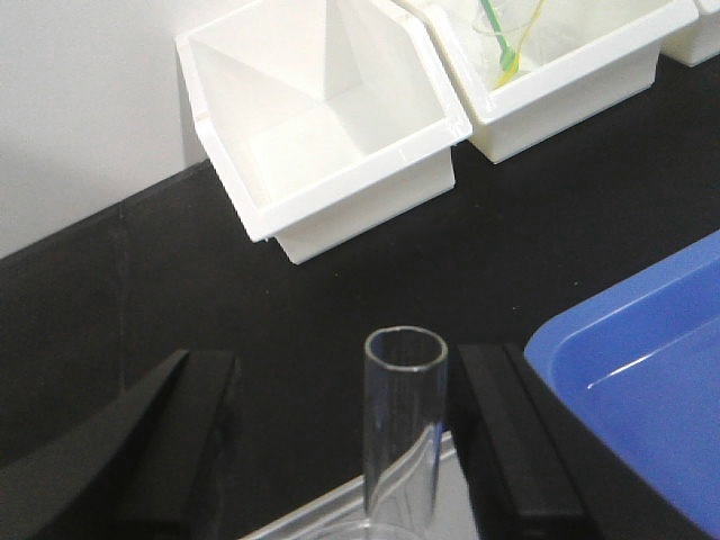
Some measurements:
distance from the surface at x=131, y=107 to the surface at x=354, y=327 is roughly 31.0 cm
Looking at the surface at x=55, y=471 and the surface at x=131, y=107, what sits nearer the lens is the surface at x=55, y=471.
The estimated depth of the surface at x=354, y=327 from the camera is 34.1 cm.
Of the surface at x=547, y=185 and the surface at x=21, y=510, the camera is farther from the surface at x=547, y=185.
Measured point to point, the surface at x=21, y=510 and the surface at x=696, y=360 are 27.7 cm apart.
